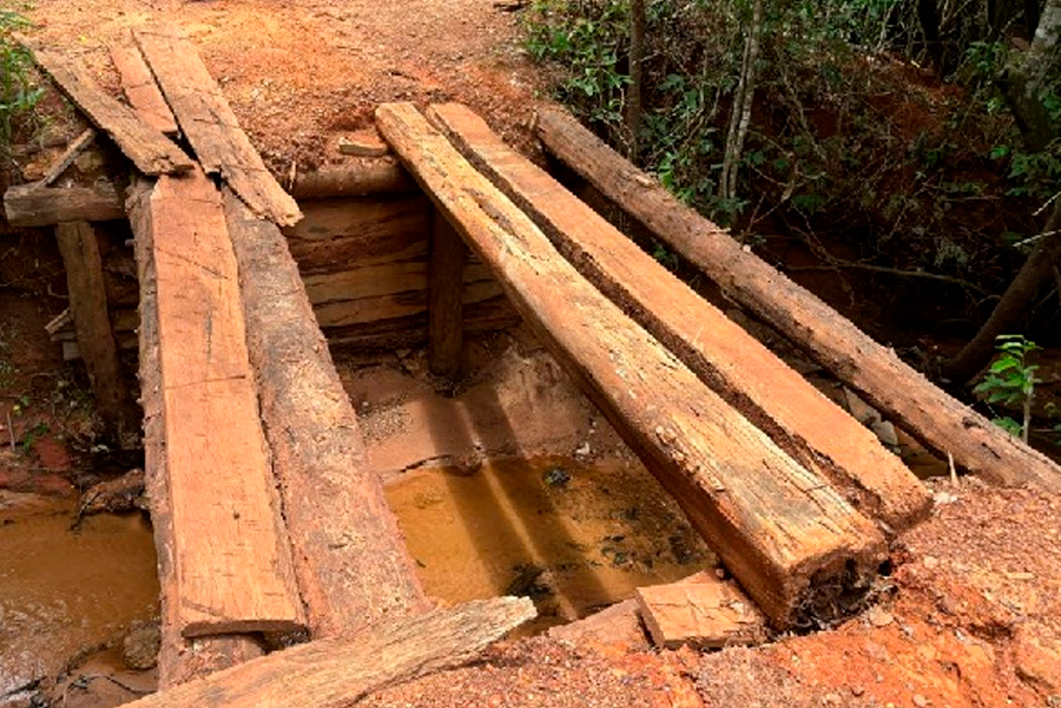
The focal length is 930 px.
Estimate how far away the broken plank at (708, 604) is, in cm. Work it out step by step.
Endpoints: (643, 623), (757, 609)
Actual size ≈ 30.3 cm
Apparent size = √((757 - 643)² + (623 - 609)²) = 115 px
Distance = focal length · actual size / apparent size = 930 · 30.3 / 115 = 245.0 cm
